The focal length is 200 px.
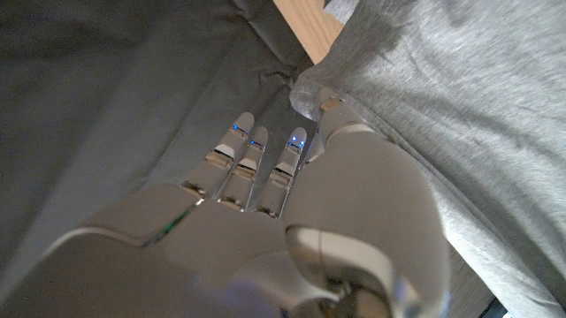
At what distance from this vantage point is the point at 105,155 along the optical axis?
284 mm

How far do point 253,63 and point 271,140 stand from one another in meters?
0.133

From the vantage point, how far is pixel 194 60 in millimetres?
287

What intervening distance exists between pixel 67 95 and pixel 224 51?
205mm

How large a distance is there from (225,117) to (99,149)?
0.598ft

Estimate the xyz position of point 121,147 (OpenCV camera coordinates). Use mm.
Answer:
(-233, -23, 288)

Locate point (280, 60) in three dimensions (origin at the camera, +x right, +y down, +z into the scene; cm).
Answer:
(0.2, -16.7, 34.2)

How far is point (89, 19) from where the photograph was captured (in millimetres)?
230

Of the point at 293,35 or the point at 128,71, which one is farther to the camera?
the point at 293,35

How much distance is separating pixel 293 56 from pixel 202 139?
20.9 cm

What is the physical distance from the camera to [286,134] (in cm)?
40.1

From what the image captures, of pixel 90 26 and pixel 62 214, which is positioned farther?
pixel 62 214

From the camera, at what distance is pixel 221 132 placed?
0.342m

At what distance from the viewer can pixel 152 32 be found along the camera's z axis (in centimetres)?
25.6

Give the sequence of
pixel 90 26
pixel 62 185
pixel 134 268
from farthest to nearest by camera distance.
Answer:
pixel 62 185 → pixel 90 26 → pixel 134 268

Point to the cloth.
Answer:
[442, 115]

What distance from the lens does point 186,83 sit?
292 millimetres

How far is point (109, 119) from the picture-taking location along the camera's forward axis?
0.270 metres
